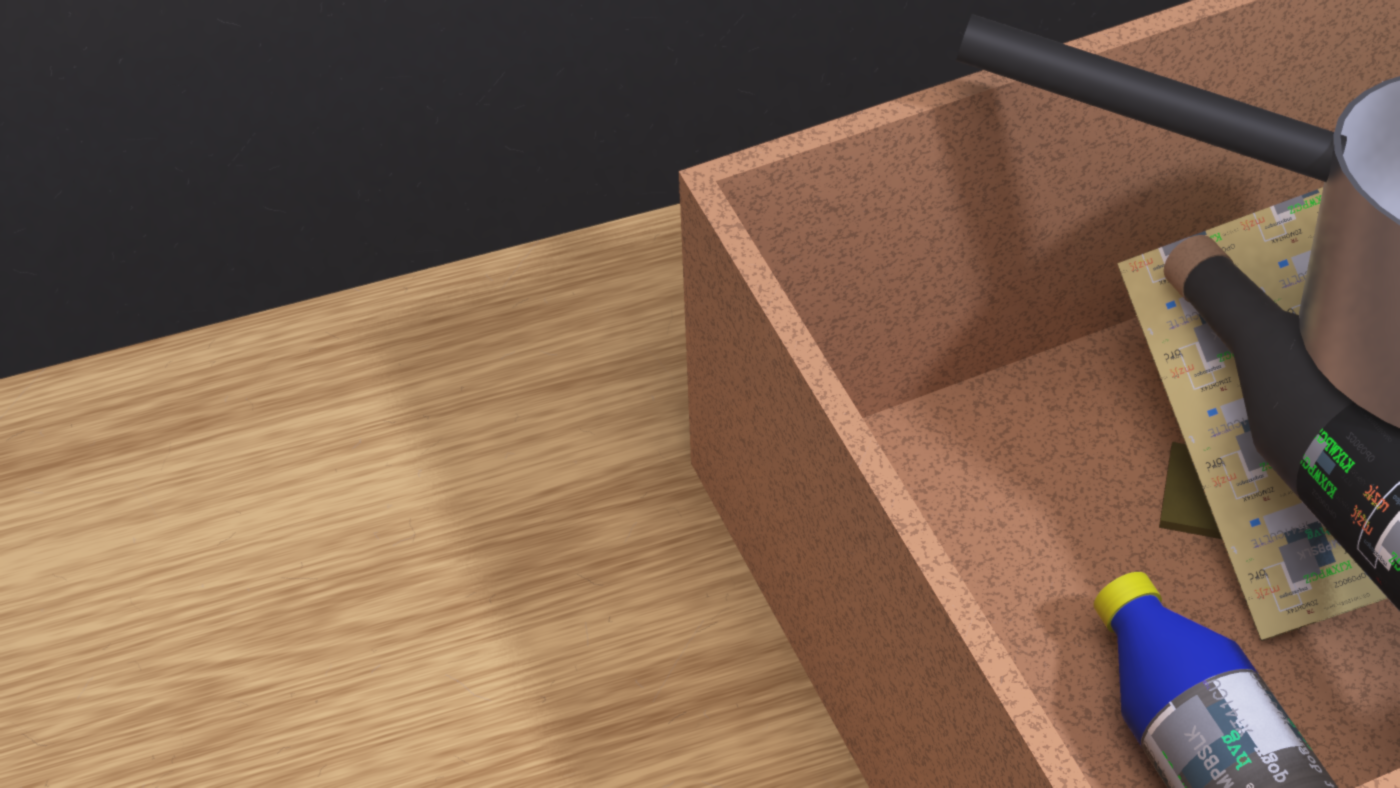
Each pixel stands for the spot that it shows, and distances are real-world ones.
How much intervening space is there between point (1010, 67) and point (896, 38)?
551 millimetres

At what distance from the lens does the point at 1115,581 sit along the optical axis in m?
1.082

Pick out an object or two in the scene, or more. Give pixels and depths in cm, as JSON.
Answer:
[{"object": "bottle", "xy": [1301, 413], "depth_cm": 101.5}]

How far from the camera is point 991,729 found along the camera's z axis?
0.868 metres

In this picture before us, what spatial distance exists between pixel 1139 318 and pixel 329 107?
549mm

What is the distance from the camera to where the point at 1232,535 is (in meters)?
1.117

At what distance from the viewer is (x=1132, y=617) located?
1072mm

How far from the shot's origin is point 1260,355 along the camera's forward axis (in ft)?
3.452

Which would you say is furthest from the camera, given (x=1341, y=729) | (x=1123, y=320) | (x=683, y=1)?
(x=683, y=1)

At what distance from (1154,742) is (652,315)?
1.251ft

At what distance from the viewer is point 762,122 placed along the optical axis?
1.558 m

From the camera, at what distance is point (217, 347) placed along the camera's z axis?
124.9 cm

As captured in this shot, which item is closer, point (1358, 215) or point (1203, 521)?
point (1358, 215)

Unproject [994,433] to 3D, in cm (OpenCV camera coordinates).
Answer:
(15.6, 2.1, 119.7)

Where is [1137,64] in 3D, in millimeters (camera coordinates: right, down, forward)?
(209, -157, 1081)

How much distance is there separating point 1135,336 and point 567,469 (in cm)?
31.9

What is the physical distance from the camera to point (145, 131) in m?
1.387
